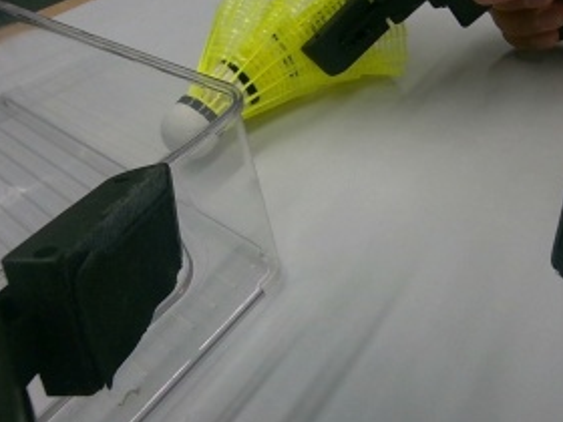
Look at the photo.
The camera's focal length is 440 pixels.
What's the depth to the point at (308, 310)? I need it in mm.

The depth is 159 millimeters.

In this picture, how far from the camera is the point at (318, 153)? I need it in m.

Approximately 0.220 meters.

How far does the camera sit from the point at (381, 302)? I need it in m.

0.155 meters or so.

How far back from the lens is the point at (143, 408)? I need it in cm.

Maybe 14.4 centimeters.

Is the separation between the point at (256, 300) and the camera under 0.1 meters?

no

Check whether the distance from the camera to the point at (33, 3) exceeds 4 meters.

no

